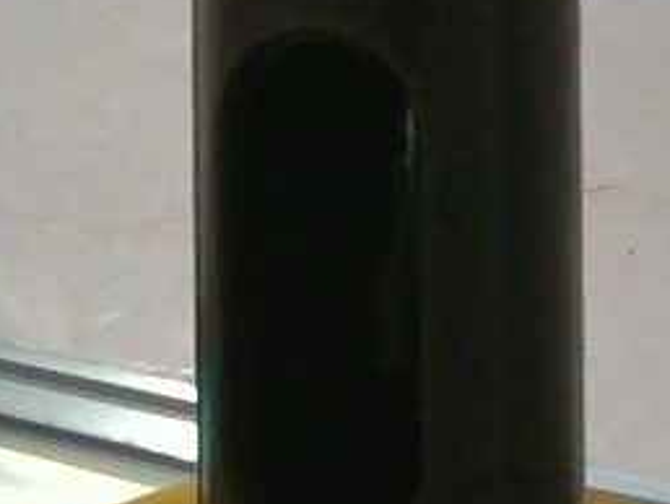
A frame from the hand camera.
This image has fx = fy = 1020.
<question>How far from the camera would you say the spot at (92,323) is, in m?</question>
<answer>0.287</answer>
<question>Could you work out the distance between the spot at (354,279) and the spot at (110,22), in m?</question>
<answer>0.164</answer>
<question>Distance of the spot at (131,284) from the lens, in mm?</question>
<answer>267</answer>
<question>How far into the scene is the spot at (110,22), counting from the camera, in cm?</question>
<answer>20.9</answer>
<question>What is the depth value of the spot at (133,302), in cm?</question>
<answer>27.2</answer>
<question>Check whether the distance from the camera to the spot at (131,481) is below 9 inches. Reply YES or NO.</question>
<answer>NO</answer>
